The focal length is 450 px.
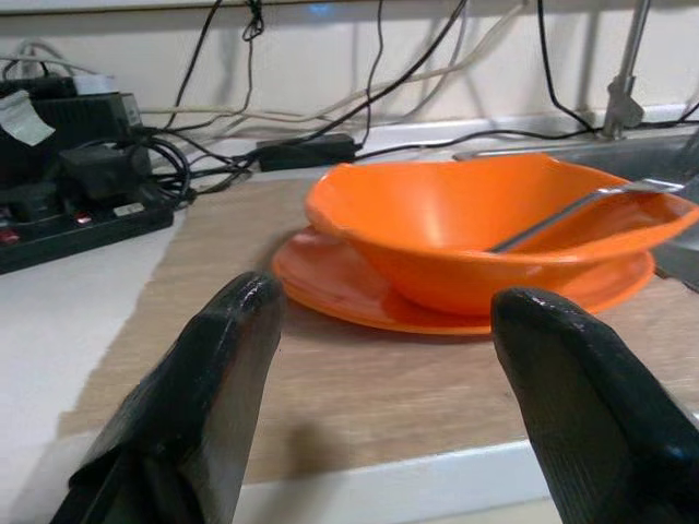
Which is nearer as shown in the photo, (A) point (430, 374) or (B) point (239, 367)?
(B) point (239, 367)

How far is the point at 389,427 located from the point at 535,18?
67.4cm

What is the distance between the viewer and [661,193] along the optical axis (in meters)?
0.223

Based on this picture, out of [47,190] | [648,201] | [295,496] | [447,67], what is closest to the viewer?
[295,496]

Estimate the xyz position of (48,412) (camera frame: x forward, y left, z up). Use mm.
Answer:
(210, 145, -71)

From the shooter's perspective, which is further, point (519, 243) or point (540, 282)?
point (519, 243)

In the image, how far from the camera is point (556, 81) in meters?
0.690

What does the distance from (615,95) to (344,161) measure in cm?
39.3

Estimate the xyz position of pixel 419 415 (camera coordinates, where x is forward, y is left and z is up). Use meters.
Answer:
(0.190, -0.029, -0.066)

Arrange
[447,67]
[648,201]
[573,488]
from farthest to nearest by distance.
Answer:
1. [447,67]
2. [648,201]
3. [573,488]

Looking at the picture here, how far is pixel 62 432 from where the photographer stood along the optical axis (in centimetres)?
19.7

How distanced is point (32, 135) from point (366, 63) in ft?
1.386

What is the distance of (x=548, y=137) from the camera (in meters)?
0.699

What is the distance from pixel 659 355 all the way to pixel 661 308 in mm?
51

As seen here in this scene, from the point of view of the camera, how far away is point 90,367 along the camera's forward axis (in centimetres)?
23.8

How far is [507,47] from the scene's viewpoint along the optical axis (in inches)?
25.74

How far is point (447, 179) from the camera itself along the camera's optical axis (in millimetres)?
322

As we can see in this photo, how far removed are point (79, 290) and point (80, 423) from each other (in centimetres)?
15.6

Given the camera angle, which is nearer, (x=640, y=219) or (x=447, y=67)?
(x=640, y=219)

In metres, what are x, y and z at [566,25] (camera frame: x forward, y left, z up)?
(0.653, -0.320, 0.354)

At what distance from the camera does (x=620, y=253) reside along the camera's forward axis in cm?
16.7

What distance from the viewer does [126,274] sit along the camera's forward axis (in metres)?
0.345

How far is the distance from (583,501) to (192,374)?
0.064 meters
